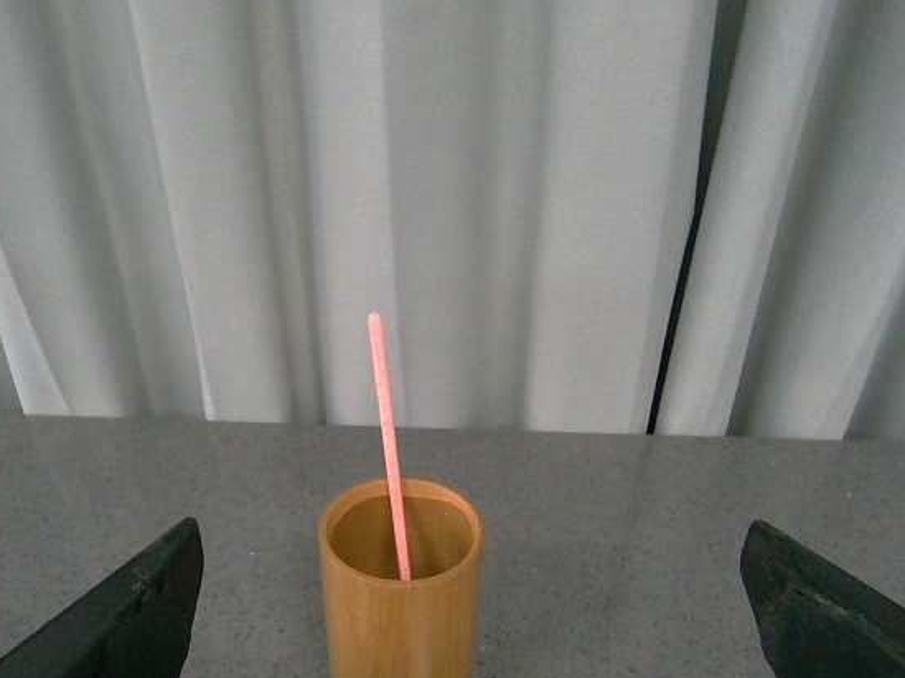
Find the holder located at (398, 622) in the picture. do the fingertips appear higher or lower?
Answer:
Higher.
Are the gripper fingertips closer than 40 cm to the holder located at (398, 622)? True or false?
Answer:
True.
